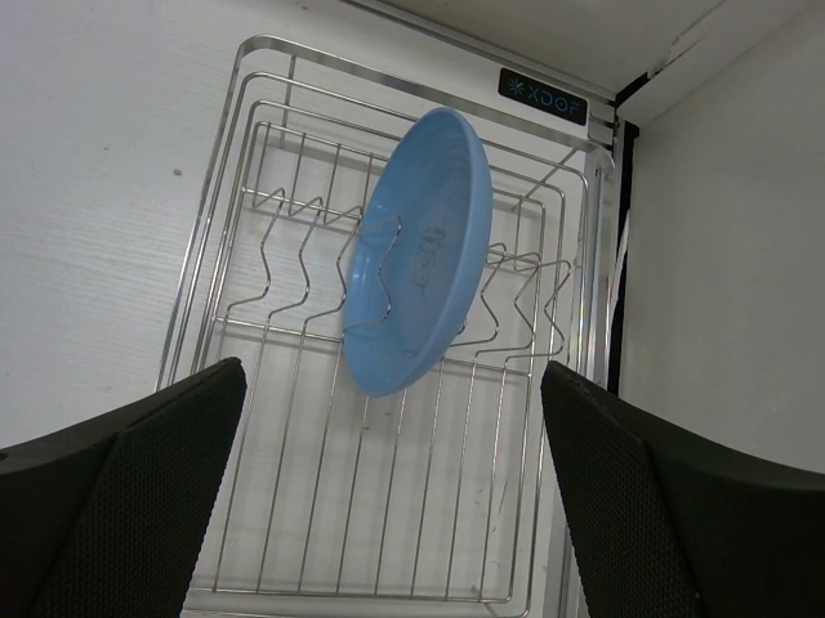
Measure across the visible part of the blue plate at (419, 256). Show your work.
Actual size ≈ 17.9 cm
Edge pixels: (385, 394), (456, 110)
Size in the image = √((456 - 385)² + (394 - 110)²) = 293 px
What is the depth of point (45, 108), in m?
0.391
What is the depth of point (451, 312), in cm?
26.6
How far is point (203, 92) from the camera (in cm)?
43.2
